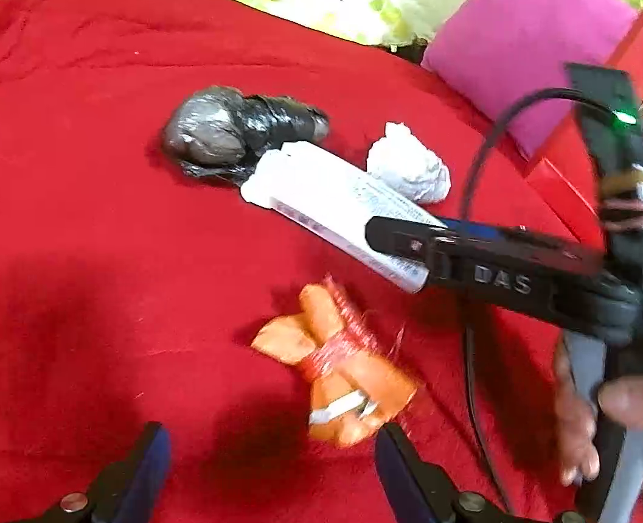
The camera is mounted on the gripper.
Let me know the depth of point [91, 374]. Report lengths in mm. 130 mm
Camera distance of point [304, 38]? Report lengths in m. 0.474 m
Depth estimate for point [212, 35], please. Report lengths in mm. 383 mm
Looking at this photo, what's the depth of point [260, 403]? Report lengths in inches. 5.8 in
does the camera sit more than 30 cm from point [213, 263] no
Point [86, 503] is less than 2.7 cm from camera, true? no
